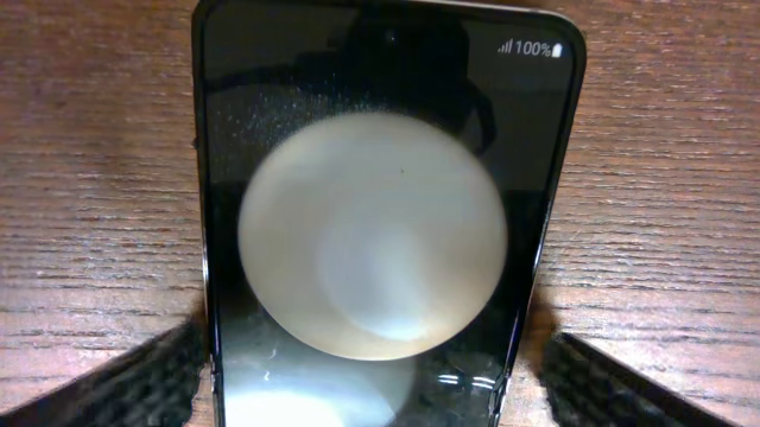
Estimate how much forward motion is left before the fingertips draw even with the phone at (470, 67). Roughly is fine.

1 centimetre.

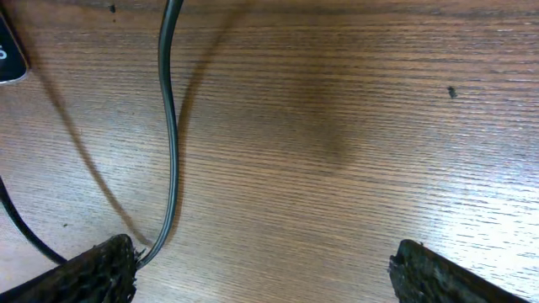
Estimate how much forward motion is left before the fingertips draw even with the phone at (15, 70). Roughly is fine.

8 centimetres.

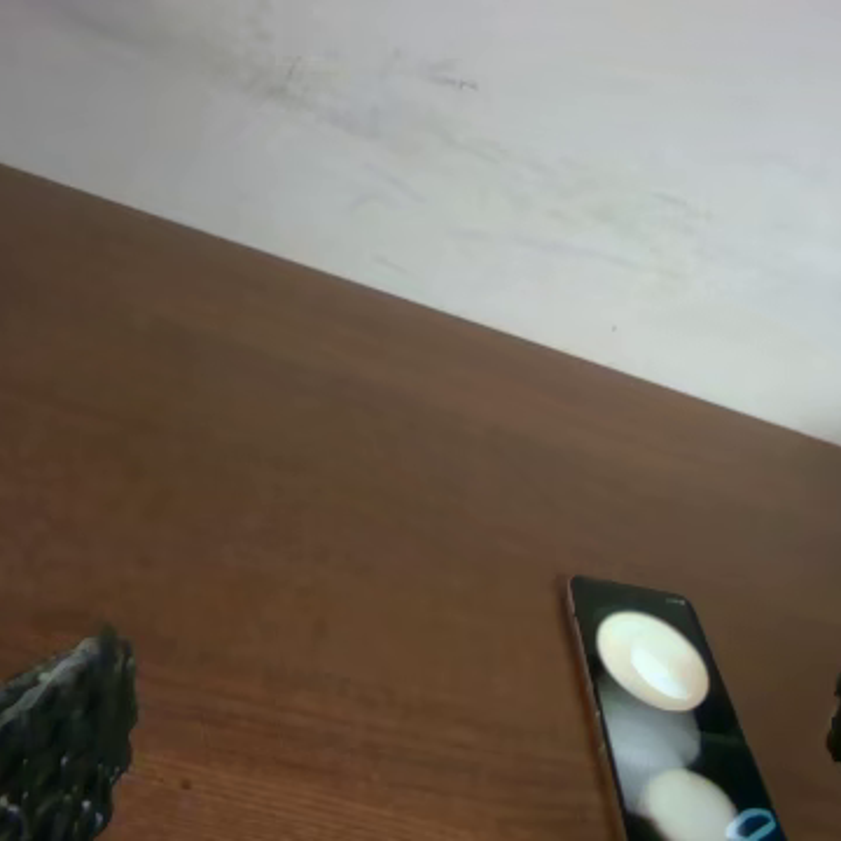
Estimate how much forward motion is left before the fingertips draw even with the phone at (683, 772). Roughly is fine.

14 centimetres.

